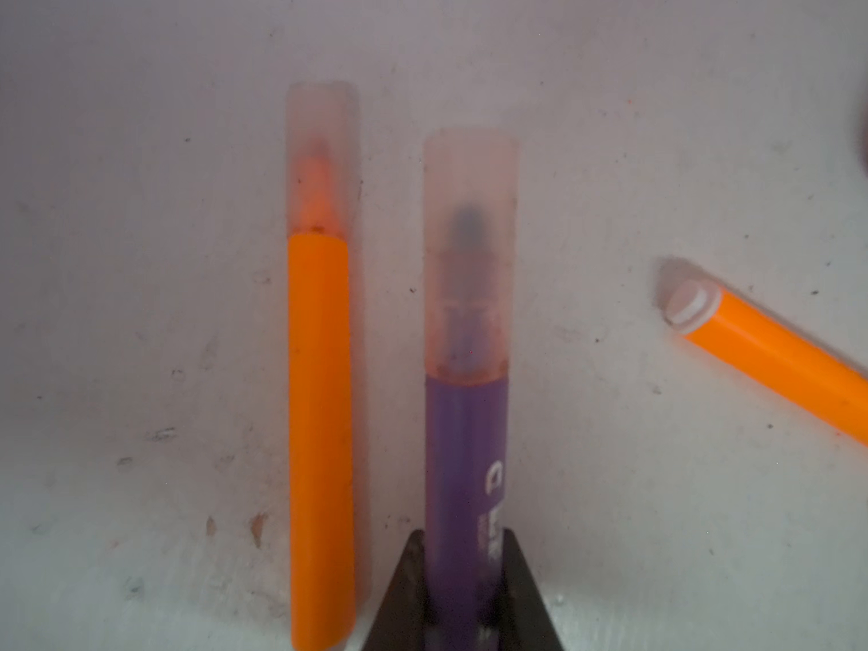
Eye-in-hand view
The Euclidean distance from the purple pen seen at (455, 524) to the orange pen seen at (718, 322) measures 3 in.
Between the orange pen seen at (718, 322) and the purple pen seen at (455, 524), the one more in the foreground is the purple pen.
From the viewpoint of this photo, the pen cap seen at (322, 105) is 4 in away.
